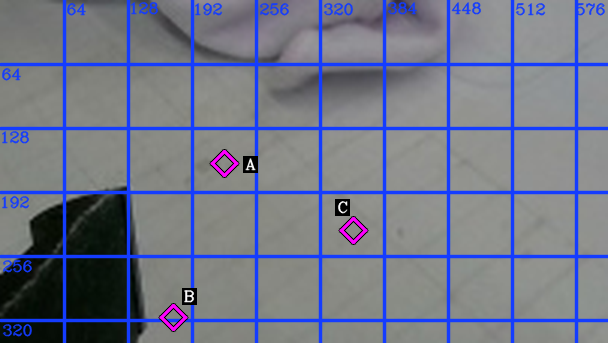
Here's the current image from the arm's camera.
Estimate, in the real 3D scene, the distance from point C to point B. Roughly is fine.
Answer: I'd say 7 centimetres.
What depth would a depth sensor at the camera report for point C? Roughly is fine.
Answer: 23 centimetres.
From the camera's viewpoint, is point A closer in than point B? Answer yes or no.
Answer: no
